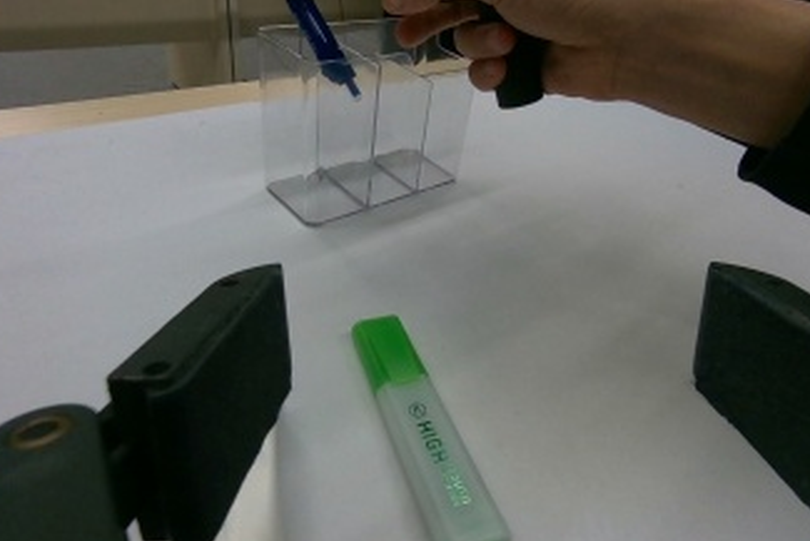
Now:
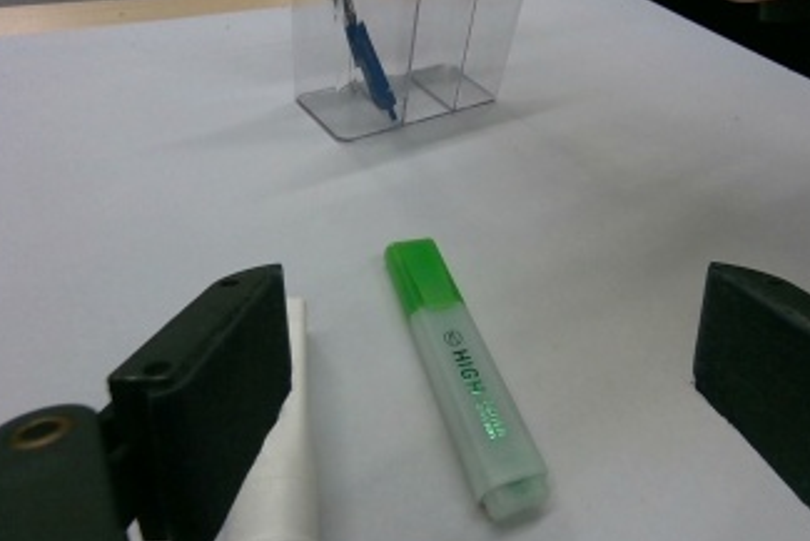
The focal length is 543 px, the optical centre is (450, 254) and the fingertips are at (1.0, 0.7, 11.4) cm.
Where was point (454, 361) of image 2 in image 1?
[419, 433]
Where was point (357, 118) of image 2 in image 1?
[324, 203]
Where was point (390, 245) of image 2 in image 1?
[356, 323]
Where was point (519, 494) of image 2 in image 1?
out of view
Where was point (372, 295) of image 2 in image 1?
[340, 372]
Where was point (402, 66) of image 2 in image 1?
[365, 152]
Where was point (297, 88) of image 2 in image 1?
[268, 177]
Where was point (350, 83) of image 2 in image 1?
[317, 170]
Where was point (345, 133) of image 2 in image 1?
[313, 218]
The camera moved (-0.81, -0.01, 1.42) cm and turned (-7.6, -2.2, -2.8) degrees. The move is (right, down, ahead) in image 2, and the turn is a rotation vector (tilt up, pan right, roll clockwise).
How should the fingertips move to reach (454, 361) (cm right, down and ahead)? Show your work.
Match in image 1: (419, 433)
Lens distortion: small
Corrected for the turn = (419, 433) rotated by (7.6, 2.2, 2.8) degrees = (434, 355)
Parallax in x = 434 − 454 = -20 px
Pixels from centre = 434 − 450 = -16 px
Depth = (focal length × move right − pixels from centre × move ahead) ÷ parallax = (543 × (-0.81) − (-16) × 1.42) ÷ (-20) = (-439.83 − (-22.72)) ÷ (-20) = -417.11 ÷ (-20) = 20.9 cm
Right of the camera = (x − centre x) × depth ÷ focal length = (454 − 450) × 20.9 ÷ 543 = 0.2 cm
Down from the camera = (y − centre y) × depth ÷ focal length = (361 − 254) × 20.9 ÷ 543 = 4.1 cm
Offset = (right, down, depth) − fingertips = (0.2, 4.1, 20.9) − (1.0, 0.7, 11.4) = (-0.8, 3.4, 9.5) cm
Is that point where the fingertips would close? no
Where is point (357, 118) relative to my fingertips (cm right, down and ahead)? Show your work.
Match in image 1: (324, 203)
Lens distortion: small
Corrected for the turn = (324, 203) rotated by (7.6, 2.2, 2.8) degrees = (348, 124)
Parallax in x = 348 − 357 = -9 px, too small to triangulate
Depth by eye ≈ 30.6 cm
Right of the camera = (x − centre x) × depth ÷ focal length = (357 − 450) × 30.6 ÷ 543 = -5.2 cm
Down from the camera = (y − centre y) × depth ÷ focal length = (118 − 254) × 30.6 ÷ 543 = -7.7 cm
Offset = (right, down, depth) − fingertips = (-5.2, -7.7, 30.6) − (1.0, 0.7, 11.4) = (-6.2, -8.4, 19.2) cm
Is that point where the fingertips would close? no
